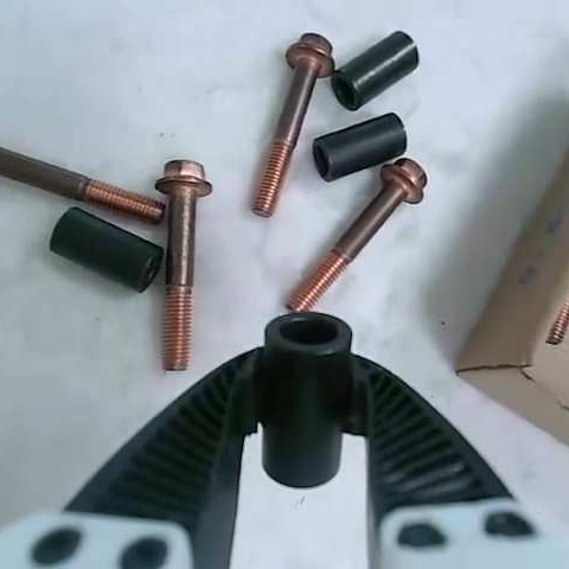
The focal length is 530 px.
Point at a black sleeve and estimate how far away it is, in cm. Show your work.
Position in the image: (307, 428)
Edge pixels: (300, 313), (309, 487)
Span in pixels = sqrt((309 - 300)^2 + (487 - 313)^2) = 174 px
True span ≈ 4.2 cm
Depth = focal length * true span / span in pixels = 530 * 4.2 / 174 = 12.8 cm
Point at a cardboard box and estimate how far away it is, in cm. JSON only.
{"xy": [531, 273], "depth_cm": 19.7}
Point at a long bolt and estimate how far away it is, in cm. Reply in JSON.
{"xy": [51, 177], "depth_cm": 19.2}
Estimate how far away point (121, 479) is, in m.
0.088
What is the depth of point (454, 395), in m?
0.209
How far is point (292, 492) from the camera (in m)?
0.191
